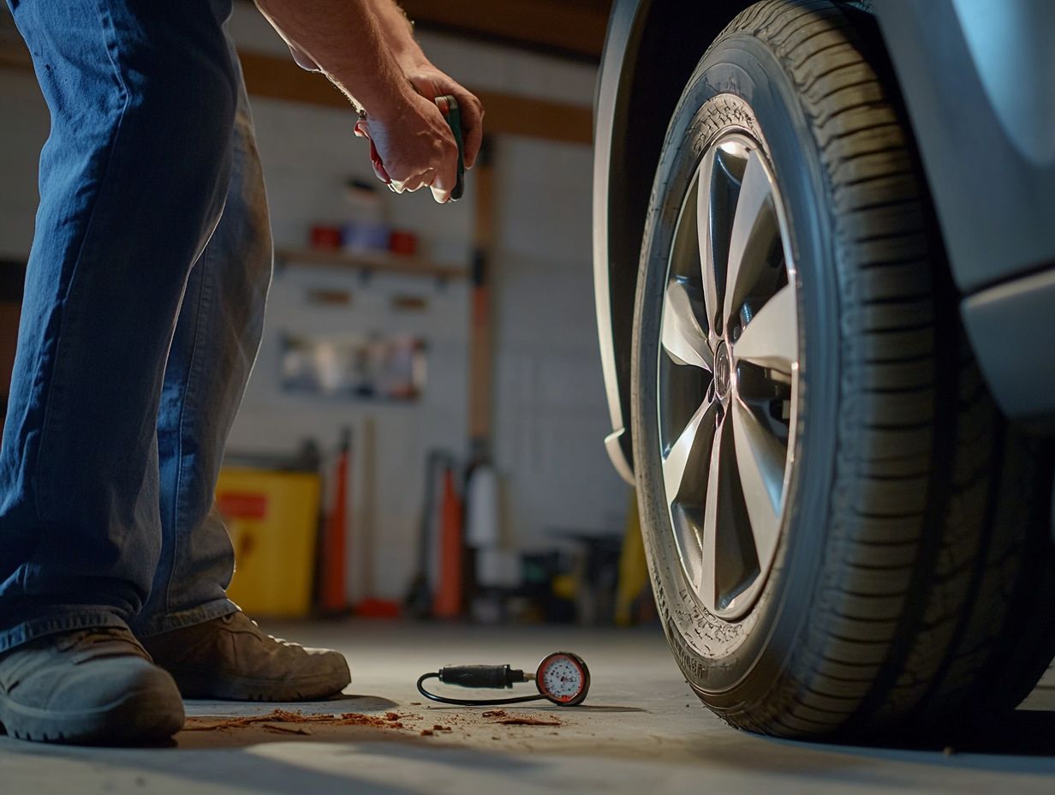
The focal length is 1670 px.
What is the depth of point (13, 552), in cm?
160.3
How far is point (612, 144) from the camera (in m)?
2.031
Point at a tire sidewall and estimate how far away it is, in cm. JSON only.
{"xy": [810, 481], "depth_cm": 146.7}
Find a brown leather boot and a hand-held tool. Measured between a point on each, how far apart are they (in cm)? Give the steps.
Brown leather boot: at (246, 663), depth ≈ 193.8 cm
Hand-held tool: at (549, 681), depth ≈ 189.4 cm
Gap in the image plane ≈ 35.0 cm
Depth gap = 193.8 − 189.4 = 4.4 cm
Total distance = √(gap in the image plane² + depth gap²) = √(35.0² + 4.4²) = 35.3 cm
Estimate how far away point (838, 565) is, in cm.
144.2
